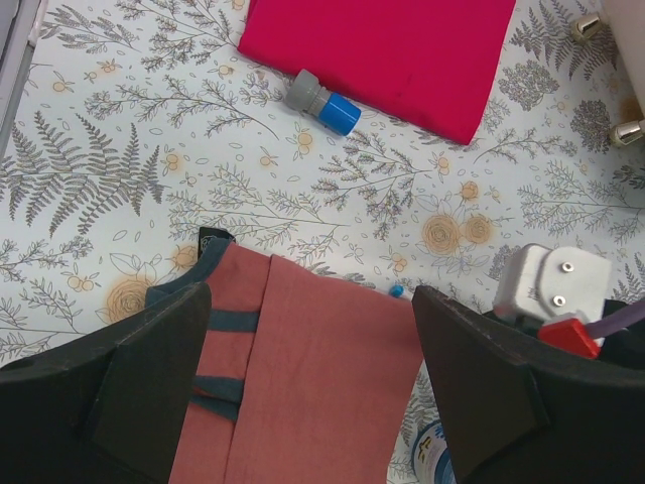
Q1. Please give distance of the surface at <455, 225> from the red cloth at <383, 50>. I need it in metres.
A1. Approximately 0.178 m

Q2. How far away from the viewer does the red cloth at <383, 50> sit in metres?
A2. Approximately 0.367 m

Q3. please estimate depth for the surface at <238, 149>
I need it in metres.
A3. Approximately 0.346 m

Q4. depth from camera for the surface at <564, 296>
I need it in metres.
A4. Approximately 0.200 m

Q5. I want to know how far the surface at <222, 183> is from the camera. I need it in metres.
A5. Approximately 0.340 m

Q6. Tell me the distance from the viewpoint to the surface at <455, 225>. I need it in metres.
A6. Approximately 0.383 m

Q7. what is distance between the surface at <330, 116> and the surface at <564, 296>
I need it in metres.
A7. Approximately 0.231 m

